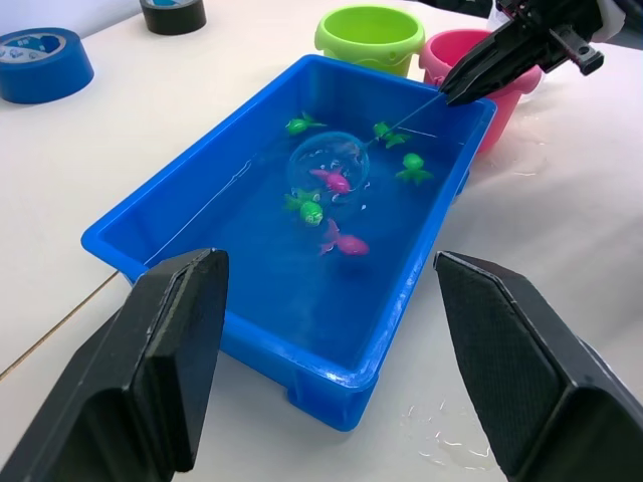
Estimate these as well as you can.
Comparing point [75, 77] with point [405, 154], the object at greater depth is point [75, 77].
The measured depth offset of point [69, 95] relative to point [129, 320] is forty-six centimetres.
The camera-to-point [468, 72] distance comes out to thirty-one centimetres.
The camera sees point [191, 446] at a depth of seven centimetres.
